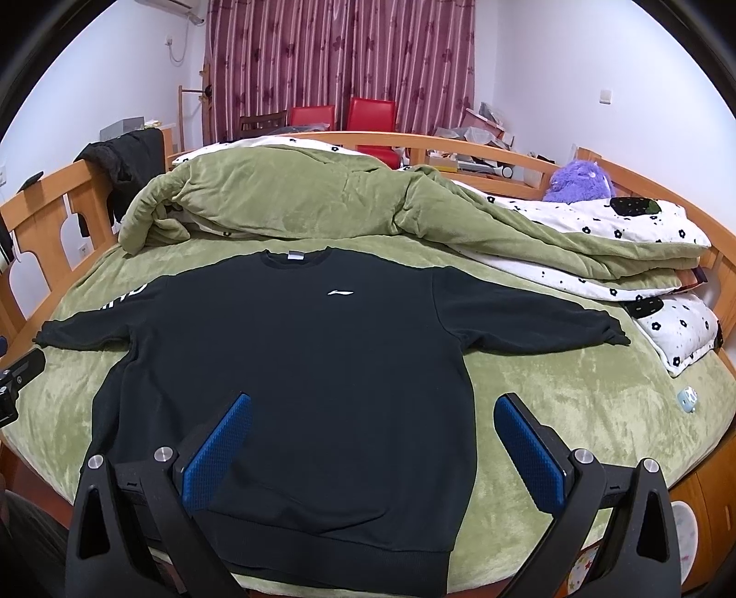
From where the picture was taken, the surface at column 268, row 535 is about 0.200 m away.
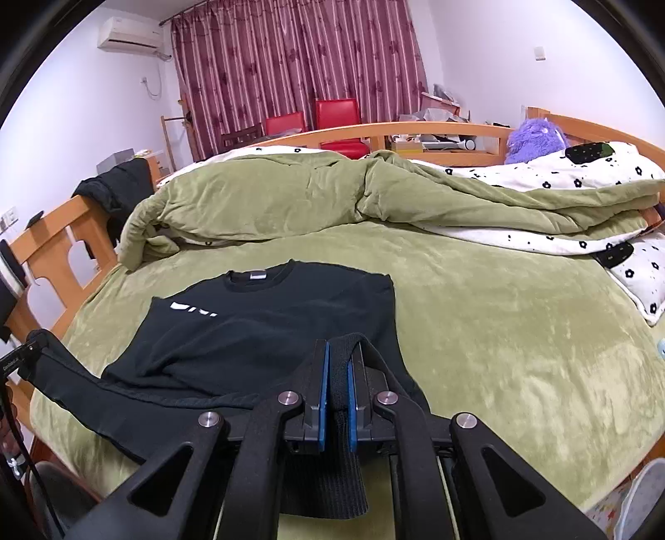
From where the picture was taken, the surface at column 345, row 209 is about 0.691 m away.
